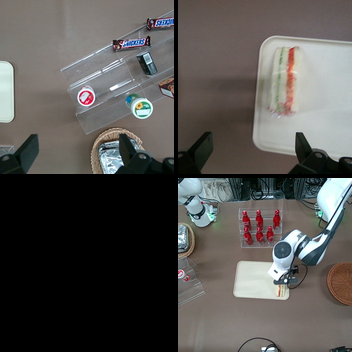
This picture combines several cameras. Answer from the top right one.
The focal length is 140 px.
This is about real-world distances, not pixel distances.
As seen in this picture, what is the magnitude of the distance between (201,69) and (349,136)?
379 millimetres

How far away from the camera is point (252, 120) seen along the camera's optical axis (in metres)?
0.342

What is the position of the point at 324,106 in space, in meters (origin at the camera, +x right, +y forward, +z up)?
(0.133, 0.311, -0.042)

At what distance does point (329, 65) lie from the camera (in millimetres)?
295

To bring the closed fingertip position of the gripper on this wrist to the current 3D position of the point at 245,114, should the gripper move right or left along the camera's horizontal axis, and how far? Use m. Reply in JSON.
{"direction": "left", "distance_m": 0.037}

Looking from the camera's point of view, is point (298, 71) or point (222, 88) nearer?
point (298, 71)

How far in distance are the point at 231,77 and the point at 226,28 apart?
0.361 ft

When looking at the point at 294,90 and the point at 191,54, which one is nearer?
the point at 294,90

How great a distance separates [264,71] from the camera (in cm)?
31.3

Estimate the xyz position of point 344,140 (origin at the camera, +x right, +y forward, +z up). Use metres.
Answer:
(0.183, 0.319, -0.122)

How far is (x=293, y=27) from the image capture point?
0.960ft

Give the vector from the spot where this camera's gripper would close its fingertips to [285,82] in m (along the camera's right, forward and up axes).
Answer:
(0.051, 0.109, 0.063)

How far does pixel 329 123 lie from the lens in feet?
1.040

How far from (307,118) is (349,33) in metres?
0.198

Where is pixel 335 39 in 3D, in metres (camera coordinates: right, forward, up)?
(0.143, 0.286, 0.097)

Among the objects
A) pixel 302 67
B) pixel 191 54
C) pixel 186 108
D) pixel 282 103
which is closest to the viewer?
pixel 282 103

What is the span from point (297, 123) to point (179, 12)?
0.368m

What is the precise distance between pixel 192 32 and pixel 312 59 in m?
0.276

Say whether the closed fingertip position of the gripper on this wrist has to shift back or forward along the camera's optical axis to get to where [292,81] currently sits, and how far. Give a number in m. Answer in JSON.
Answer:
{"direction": "forward", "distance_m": 0.111}

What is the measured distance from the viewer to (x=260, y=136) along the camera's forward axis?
1.121 ft

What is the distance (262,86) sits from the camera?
319mm

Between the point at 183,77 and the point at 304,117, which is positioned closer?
the point at 304,117

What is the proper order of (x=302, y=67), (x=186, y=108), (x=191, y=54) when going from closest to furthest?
1. (x=302, y=67)
2. (x=191, y=54)
3. (x=186, y=108)

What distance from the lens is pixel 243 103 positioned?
0.337 metres

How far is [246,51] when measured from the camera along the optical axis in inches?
12.38

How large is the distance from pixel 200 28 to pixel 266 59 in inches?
6.54

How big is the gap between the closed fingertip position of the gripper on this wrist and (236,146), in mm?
231
